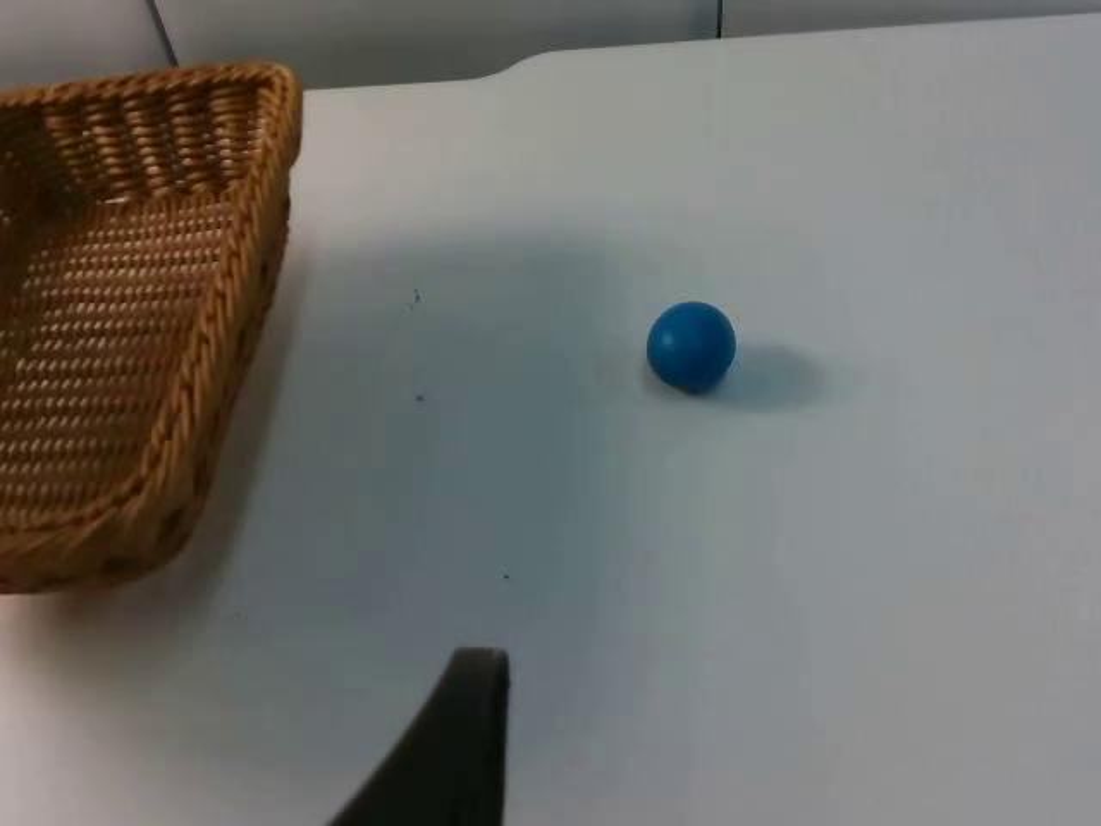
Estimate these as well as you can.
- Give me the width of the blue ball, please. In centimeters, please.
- 4.1 centimetres
